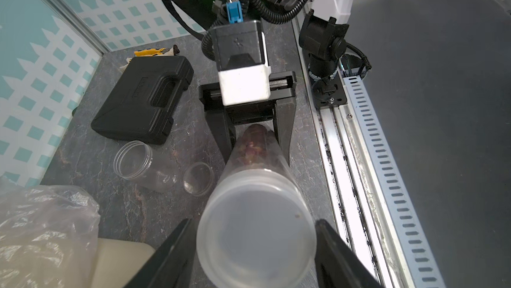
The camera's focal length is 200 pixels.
Could you estimate how far the cap at pixel x=256, y=241 is from the fingertips of the gripper? Use a full sentence.
The cap at pixel x=256, y=241 sits 0.9 centimeters from the gripper's fingertips.

